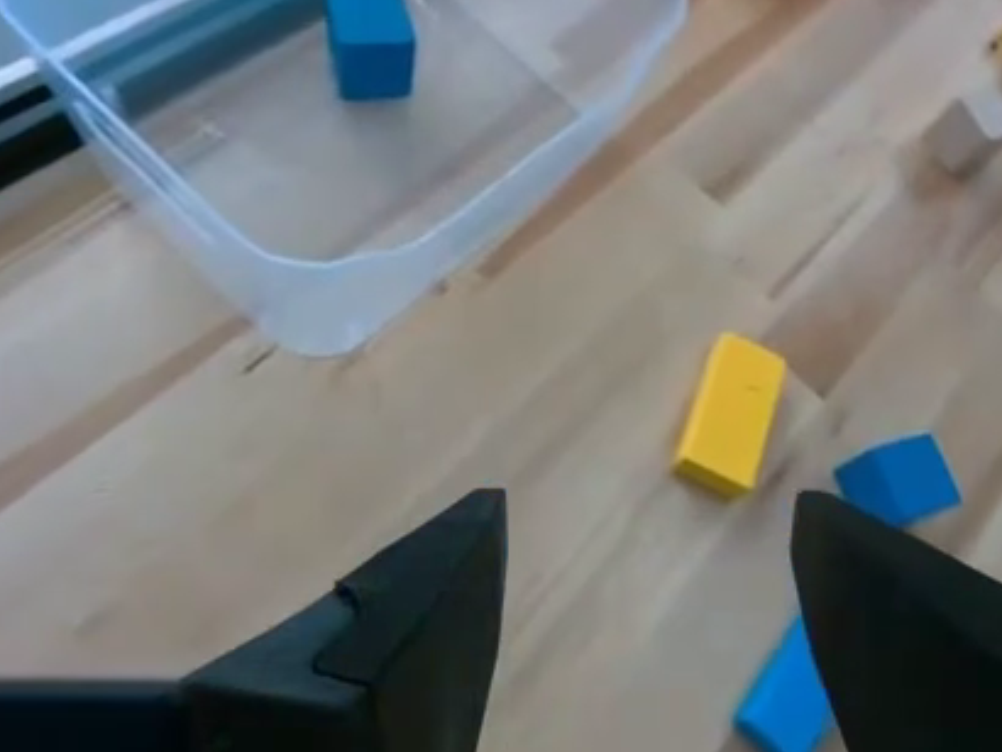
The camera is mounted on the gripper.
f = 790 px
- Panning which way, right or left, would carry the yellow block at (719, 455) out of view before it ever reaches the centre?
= left
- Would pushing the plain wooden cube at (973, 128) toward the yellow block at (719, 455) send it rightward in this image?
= no
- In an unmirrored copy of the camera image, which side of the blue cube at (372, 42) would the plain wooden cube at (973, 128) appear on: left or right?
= right
